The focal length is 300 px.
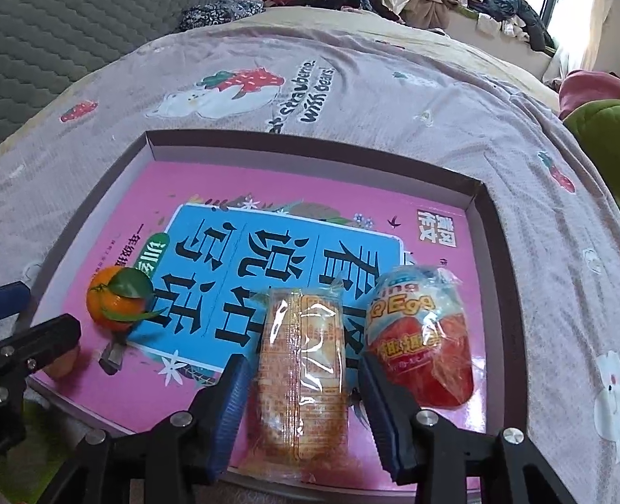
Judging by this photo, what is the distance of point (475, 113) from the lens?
359mm

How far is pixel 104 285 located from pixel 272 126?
0.222m

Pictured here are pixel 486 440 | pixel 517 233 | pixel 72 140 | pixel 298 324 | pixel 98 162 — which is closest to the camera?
pixel 486 440

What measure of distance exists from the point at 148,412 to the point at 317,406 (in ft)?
0.303

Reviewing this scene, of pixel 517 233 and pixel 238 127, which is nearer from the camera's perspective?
pixel 517 233

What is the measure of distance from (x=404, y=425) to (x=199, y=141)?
25.0cm

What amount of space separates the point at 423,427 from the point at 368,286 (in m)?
0.118

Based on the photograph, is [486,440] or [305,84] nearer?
[486,440]

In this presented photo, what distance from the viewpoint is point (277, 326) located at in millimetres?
132

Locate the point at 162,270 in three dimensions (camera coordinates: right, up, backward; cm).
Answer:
(-9.6, -1.0, -17.9)

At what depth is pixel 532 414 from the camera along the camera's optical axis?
5.15 inches

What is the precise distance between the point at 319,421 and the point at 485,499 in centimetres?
7.5

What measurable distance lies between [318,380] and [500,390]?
0.110 m

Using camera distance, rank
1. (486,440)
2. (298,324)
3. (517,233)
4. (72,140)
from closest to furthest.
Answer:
(486,440)
(298,324)
(517,233)
(72,140)

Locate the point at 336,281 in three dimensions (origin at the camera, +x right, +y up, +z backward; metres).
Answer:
(0.016, -0.018, -0.181)

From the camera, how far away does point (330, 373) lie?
12.0cm

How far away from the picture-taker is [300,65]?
399 millimetres

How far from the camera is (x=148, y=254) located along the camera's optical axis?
0.185 meters

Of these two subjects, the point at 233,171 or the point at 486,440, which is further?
the point at 233,171

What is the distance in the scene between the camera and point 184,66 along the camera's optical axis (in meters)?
0.397

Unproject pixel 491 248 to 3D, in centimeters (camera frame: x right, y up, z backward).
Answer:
(13.2, 0.6, -19.0)

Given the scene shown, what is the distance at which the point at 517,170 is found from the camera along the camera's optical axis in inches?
11.19

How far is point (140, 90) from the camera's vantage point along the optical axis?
1.146 feet
